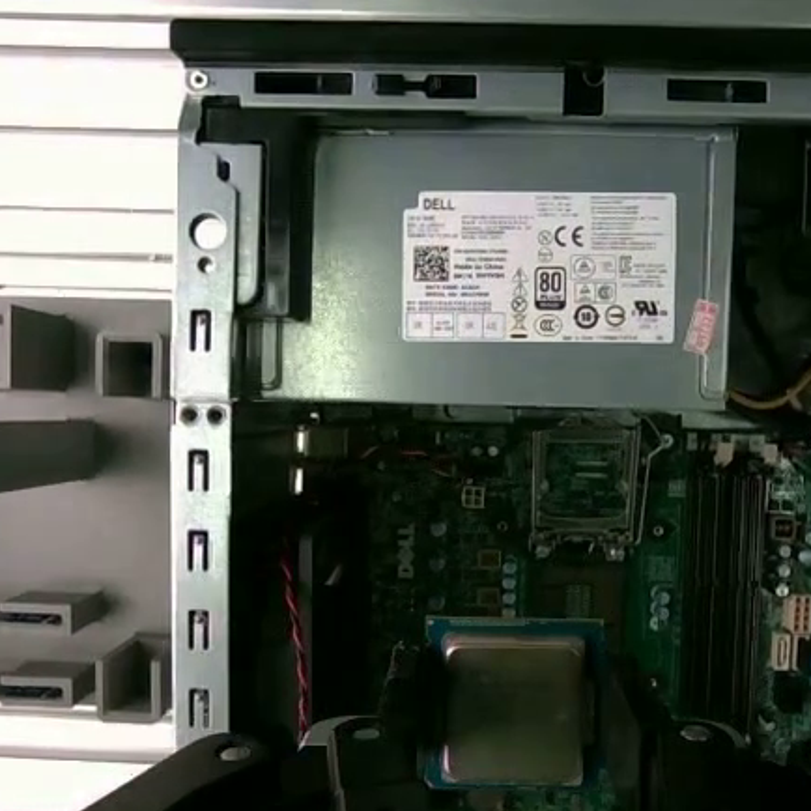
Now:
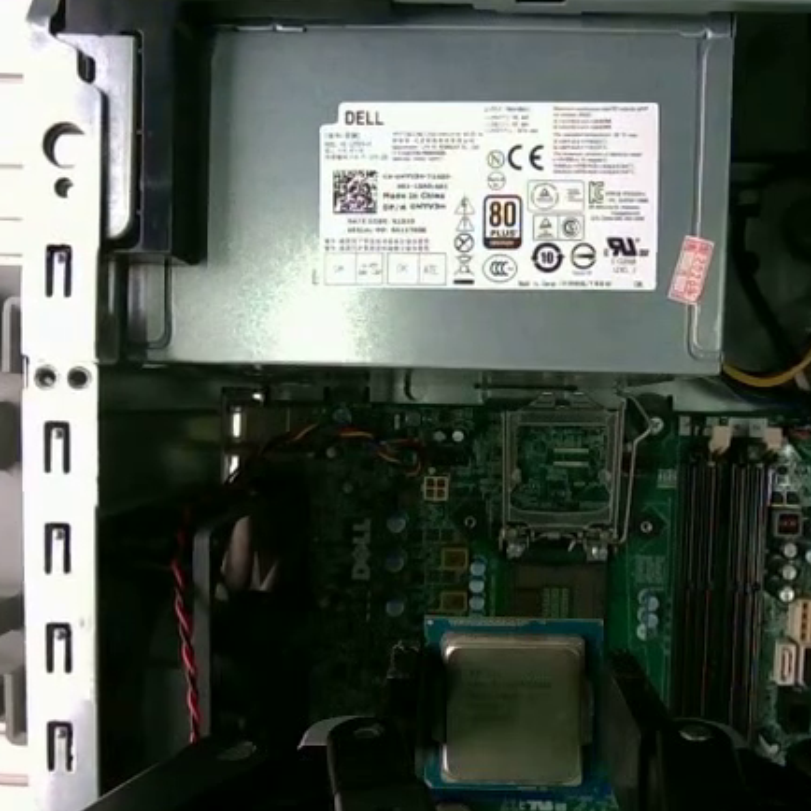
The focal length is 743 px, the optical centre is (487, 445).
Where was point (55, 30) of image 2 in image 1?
[199, 141]
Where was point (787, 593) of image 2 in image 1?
[782, 589]
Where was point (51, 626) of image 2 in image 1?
[192, 613]
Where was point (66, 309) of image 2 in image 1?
[206, 361]
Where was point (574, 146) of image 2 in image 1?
[608, 227]
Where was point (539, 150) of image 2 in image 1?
[579, 230]
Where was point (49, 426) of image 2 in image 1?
[192, 454]
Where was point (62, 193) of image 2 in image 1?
[203, 269]
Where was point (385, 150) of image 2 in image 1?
[456, 230]
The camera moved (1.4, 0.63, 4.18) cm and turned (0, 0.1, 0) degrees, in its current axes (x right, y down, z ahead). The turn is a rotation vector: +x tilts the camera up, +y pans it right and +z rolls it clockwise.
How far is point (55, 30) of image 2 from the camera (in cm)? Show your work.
Match in image 1: (199, 141)
Lens distortion: small
With the camera's turn undone = (199, 141) rotated by (0, -0.1, 0) degrees = (198, 141)
Parallax in x = 198 - 55 = 143 px
Pixels from centre = 198 - 487 = -289 px
Depth = (focal length * move right - pixels from centre * move ahead) / parallax = (743 * 1.4 - (-289) * 4.18) / 143 = (1040.2 - (-1208.02)) / 143 = 2248.22 / 143 = 15.7 cm
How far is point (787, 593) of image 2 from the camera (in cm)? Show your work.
Match in image 1: (782, 589)
Lens distortion: small
With the camera's turn undone = (782, 589) rotated by (0, -0.1, 0) degrees = (780, 589)
Parallax in x = 780 - 787 = -7 px, too small to triangulate
Estimated depth ≈ 30.6 cm
